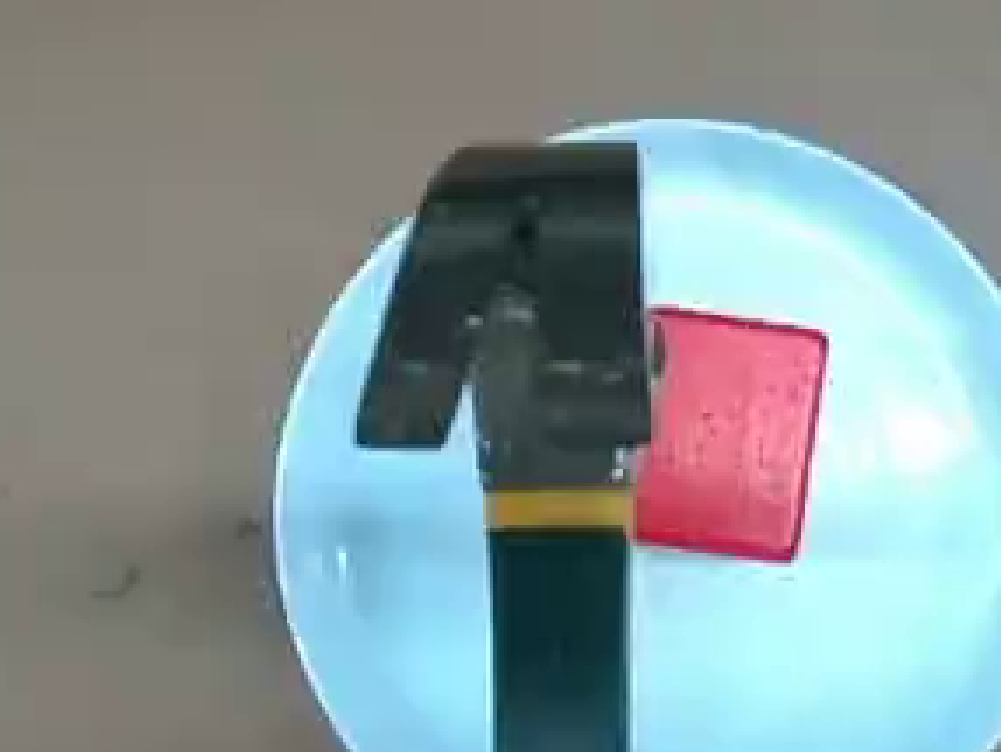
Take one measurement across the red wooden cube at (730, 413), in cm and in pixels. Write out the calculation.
Physical size ≈ 5.0 cm
Edges: (712, 555), (743, 319)
Size in the image = √((743 − 712)² + (555 − 319)²) = 238 px
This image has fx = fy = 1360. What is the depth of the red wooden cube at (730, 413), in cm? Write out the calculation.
Depth = focal length × physical size / size in the image = 1360 × 5.0 / 238 = 28.6 cm
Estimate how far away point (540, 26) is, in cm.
32.4
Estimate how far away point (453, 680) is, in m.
0.327
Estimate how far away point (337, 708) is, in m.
0.316
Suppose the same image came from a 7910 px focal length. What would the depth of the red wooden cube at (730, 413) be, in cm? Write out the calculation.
Depth = focal length × physical size / size in the image = 7910 × 5.0 / 238 = 166.2 cm
